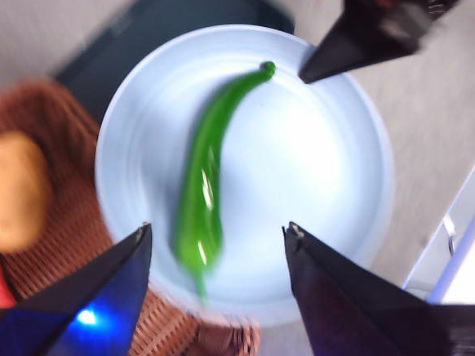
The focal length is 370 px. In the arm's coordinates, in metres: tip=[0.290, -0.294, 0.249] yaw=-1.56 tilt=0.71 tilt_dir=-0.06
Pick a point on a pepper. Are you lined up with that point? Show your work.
Pepper: at (200, 224)
Where the gripper would land if lowered vertically: (207, 278)
Error right in the picture: about -0.008 m
Error up in the picture: about 0.029 m
Picture right, in the arm's axes = (cos(yaw), sin(yaw)) = (cos(-1.56), sin(-1.56)) = (0.011, -1.000)
Picture up, in the arm's axes = (-sin(yaw), cos(yaw)) = (1.000, 0.011)
Move = error right * picture right + error up * picture up = -0.008 * (0.011, -1.000) + 0.029 * (1.000, 0.011) = (0.029, 0.008) m
New position = tip + move = (0.290, -0.294) + (0.029, 0.008) = (0.319, -0.286) m
Length of the move = sqrt(0.029^2 + 0.008^2) = 0.030 m
Lined up (within 0.02 m)? 0.030 >= 0.02, so no
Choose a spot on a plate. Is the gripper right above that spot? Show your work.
Plate: at (307, 152)
Where the gripper would land if lowered vertically: (207, 278)
Error right in the picture: about 0.075 m
Error up in the picture: about 0.088 m
Picture right, in the arm's axes = (cos(yaw), sin(yaw)) = (cos(-1.56), sin(-1.56)) = (0.011, -1.000)
Picture up, in the arm's axes = (-sin(yaw), cos(yaw)) = (1.000, 0.011)
Move = error right * picture right + error up * picture up = 0.075 * (0.011, -1.000) + 0.088 * (1.000, 0.011) = (0.089, -0.074) m
New position = tip + move = (0.290, -0.294) + (0.089, -0.074) = (0.379, -0.368) m
Length of the move = sqrt(0.089^2 + (-0.074)^2) = 0.116 m
Lined up (within 0.02 m)? 0.116 >= 0.02, so no
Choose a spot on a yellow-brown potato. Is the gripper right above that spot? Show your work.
Yellow-brown potato: at (6, 190)
Where the gripper would land if lowered vertically: (207, 278)
Error right in the picture: about -0.156 m
Error up in the picture: about 0.063 m
Picture right, in the arm's axes = (cos(yaw), sin(yaw)) = (cos(-1.56), sin(-1.56)) = (0.011, -1.000)
Picture up, in the arm's axes = (-sin(yaw), cos(yaw)) = (1.000, 0.011)
Move = error right * picture right + error up * picture up = -0.156 * (0.011, -1.000) + 0.063 * (1.000, 0.011) = (0.061, 0.157) m
New position = tip + move = (0.290, -0.294) + (0.061, 0.157) = (0.351, -0.137) m
Length of the move = sqrt(0.061^2 + 0.157^2) = 0.168 m
Lined up (within 0.02 m)? 0.168 >= 0.02, so no
